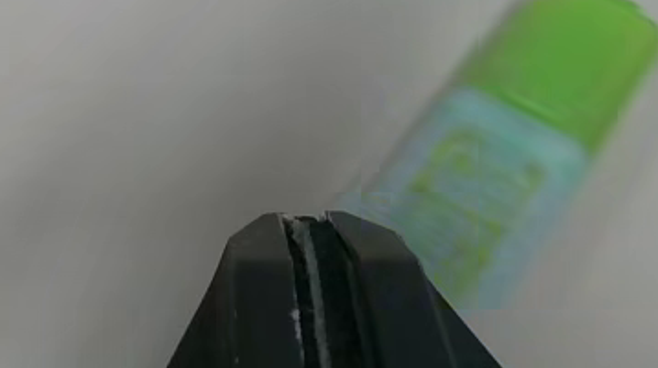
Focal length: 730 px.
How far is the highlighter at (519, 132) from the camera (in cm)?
12.5
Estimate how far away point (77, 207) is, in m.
0.12
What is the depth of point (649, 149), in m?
0.13
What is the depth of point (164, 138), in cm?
12.4
